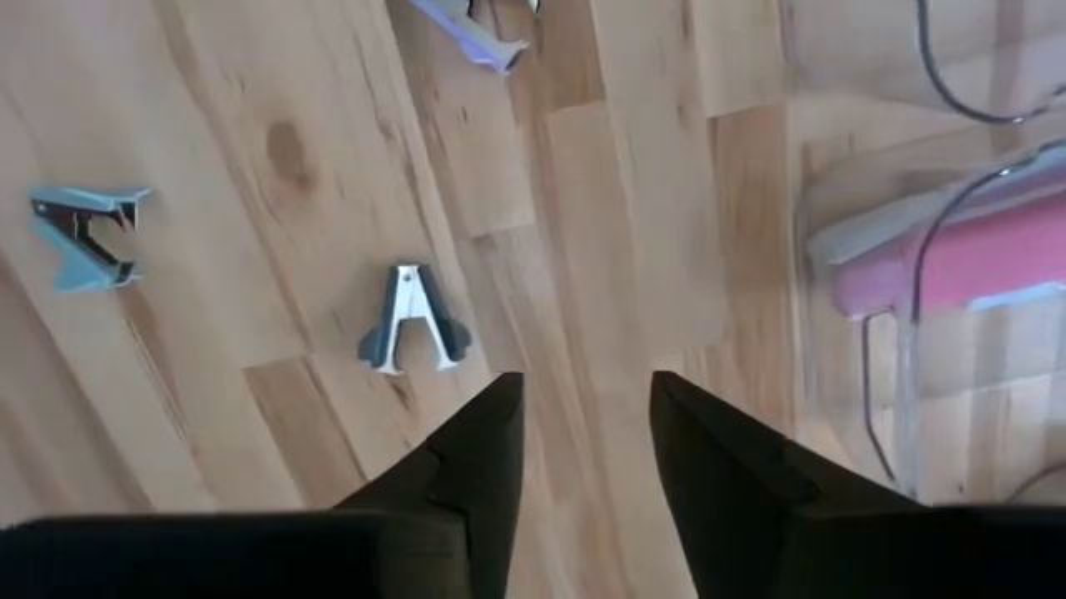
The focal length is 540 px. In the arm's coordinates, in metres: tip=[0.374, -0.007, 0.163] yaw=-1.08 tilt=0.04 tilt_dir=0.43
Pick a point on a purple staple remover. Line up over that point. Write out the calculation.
Purple staple remover: at (490, 52)
Going straight down, the gripper lands at: (563, 228)
Offset right in the image ≈ -0.033 m
Offset up in the image ≈ 0.079 m
Image right, in the arm's axes = (cos(yaw), sin(yaw)) = (cos(-1.08), sin(-1.08)) = (0.471, -0.882)
Image up, in the arm's axes = (-sin(yaw), cos(yaw)) = (0.882, 0.471)
Move = offset right × image right + offset up × image up = -0.033 × (0.471, -0.882) + 0.079 × (0.882, 0.471) = (0.054, 0.066) m
Target = tip + move = (0.374, -0.007) + (0.054, 0.066) = (0.428, 0.059) m
Length of the move = √(0.054² + 0.066²) = 0.085 m
Lined up before the move (within 0.02 m)? 0.085 ≥ 0.02, so no
